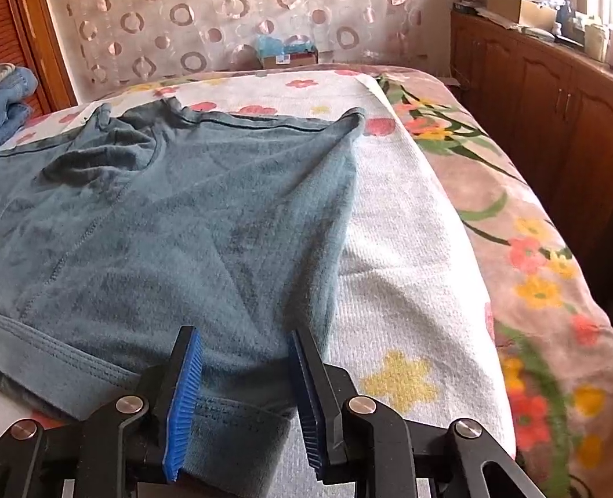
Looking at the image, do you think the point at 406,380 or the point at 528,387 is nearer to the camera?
the point at 406,380

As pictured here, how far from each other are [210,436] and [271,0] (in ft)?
6.99

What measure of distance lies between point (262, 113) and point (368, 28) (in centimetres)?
185.6

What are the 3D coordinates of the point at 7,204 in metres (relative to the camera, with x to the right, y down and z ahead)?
(-0.250, -0.040, 0.233)

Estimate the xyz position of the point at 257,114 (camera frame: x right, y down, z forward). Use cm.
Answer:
(-4.2, -12.2, 31.4)

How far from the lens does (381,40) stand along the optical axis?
1.80 metres

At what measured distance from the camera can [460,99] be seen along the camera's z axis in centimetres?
183.5

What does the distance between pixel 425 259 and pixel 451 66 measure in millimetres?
2178

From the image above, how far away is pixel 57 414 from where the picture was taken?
0.379 ft

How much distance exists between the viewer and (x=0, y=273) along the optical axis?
174 mm

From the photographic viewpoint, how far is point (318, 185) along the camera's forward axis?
0.21 metres

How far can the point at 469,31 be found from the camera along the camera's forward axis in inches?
61.30

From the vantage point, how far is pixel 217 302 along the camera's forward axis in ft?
0.49

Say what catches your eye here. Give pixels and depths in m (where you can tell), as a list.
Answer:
- low wooden cabinet (555,107)
- pink floral blanket (532,247): 0.537 m
- white flower-printed bed cover (415,270): 0.163 m

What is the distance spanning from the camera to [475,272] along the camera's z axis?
0.559 ft

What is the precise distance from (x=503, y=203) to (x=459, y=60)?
5.168 feet

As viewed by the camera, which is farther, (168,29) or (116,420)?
(168,29)

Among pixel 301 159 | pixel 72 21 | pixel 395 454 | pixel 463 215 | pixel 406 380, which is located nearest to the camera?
pixel 395 454
